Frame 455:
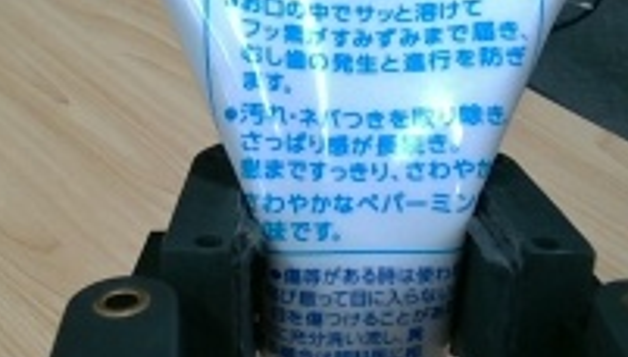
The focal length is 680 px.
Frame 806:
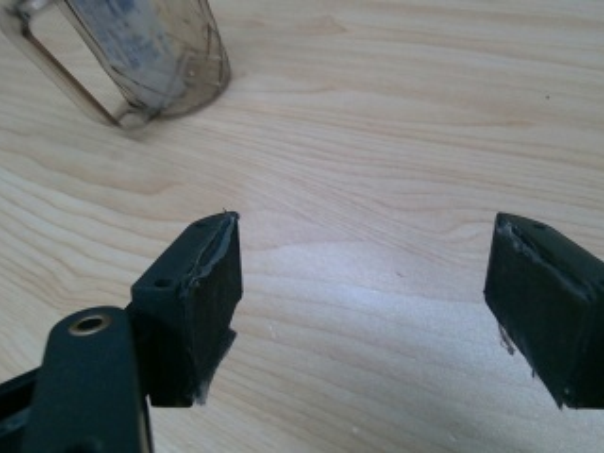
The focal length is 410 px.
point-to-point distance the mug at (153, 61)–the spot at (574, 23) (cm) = 25.3
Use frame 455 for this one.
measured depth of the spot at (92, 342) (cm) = 6.6
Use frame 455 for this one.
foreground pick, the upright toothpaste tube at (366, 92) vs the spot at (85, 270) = upright toothpaste tube at (366, 92)
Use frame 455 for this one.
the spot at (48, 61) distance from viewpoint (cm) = 37.9
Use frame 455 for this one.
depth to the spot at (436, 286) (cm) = 9.0
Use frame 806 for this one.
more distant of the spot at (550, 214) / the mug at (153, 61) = mug at (153, 61)
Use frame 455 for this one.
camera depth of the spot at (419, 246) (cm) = 8.8
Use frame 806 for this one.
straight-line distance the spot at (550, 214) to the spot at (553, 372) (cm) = 11.7
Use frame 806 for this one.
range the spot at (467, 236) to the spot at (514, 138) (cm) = 6.5
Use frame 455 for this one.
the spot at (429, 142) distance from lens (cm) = 8.6
